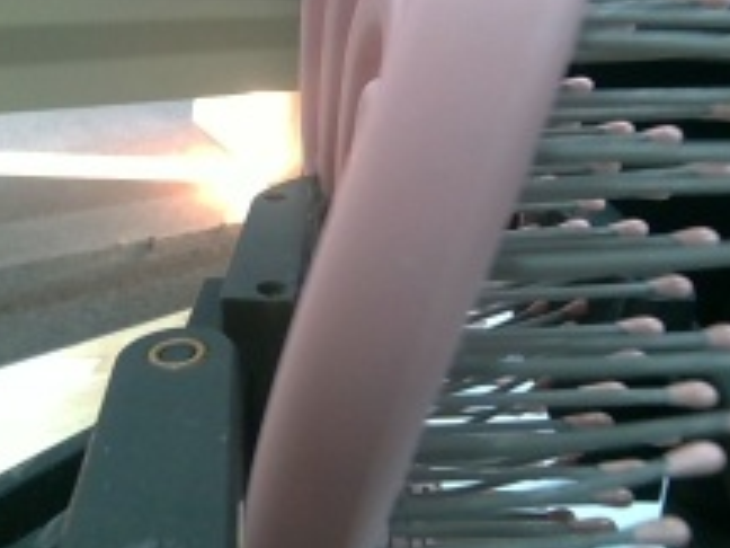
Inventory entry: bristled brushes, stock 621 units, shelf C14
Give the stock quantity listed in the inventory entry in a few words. 621 units
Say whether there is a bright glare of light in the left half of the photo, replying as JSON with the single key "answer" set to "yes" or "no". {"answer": "yes"}
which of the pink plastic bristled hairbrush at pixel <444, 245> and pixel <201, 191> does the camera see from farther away Pixel <201, 191>, I'd say.
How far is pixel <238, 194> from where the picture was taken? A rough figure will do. It's about 1.9 meters away.
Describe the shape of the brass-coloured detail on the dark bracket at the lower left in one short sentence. It is a ring.
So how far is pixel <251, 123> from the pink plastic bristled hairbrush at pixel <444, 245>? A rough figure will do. Approximately 2.0 meters.
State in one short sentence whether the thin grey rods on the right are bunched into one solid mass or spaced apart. They are spaced apart, with gaps between them.
